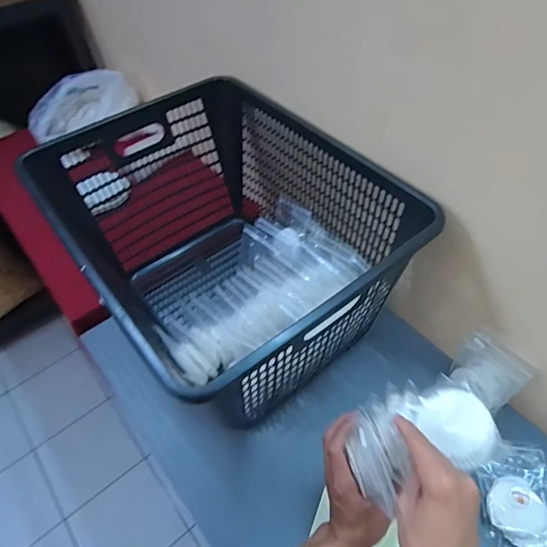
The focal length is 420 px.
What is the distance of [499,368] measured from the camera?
0.623 metres

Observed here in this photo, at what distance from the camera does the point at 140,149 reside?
2.703ft

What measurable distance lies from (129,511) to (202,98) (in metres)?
1.372

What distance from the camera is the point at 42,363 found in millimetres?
1856

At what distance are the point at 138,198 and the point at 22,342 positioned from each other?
1407 millimetres

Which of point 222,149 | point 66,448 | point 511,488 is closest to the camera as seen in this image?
point 511,488

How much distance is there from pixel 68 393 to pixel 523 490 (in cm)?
170.2

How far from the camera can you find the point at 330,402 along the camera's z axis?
0.736 m

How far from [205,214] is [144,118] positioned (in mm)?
248

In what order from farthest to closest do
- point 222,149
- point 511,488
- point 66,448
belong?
point 66,448
point 222,149
point 511,488

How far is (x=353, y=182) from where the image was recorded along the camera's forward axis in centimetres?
68.5

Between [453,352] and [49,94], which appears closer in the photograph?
[453,352]

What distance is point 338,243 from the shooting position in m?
0.780

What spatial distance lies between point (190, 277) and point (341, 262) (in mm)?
340

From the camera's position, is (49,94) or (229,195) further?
(49,94)

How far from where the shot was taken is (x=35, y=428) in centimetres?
170.9

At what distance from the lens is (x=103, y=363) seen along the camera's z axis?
181.6 cm

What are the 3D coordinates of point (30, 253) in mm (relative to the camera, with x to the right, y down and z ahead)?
(-786, -63, 1442)

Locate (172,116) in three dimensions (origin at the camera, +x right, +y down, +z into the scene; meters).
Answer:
(-0.189, -0.298, 0.828)

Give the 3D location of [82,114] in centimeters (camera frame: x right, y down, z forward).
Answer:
(-57.1, -47.9, 133.6)

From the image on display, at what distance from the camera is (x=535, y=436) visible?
638 mm

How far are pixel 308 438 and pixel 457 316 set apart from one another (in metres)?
0.327

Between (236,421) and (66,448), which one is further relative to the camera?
(66,448)
